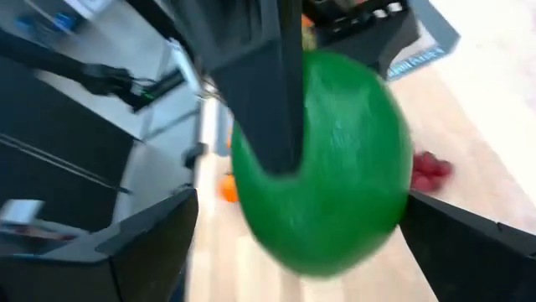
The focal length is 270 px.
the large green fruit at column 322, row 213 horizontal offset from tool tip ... Right by 0.5 cm
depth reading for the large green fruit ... 7.8 cm
